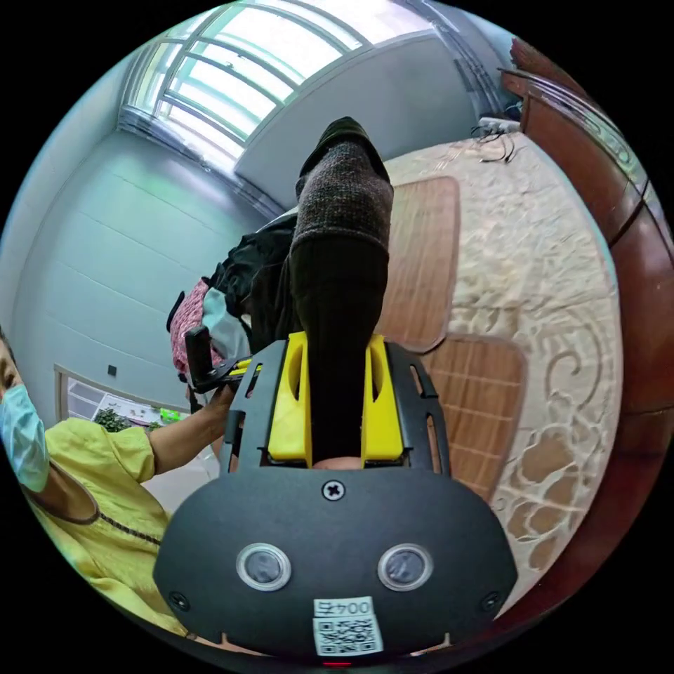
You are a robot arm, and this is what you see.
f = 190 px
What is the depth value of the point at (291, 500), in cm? 4.1 cm
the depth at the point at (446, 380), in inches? 11.0 in
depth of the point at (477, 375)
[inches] 9.9 in
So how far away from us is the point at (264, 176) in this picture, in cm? 151.8 cm
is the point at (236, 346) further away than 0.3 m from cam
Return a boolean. true
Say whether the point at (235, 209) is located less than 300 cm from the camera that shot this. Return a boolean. true
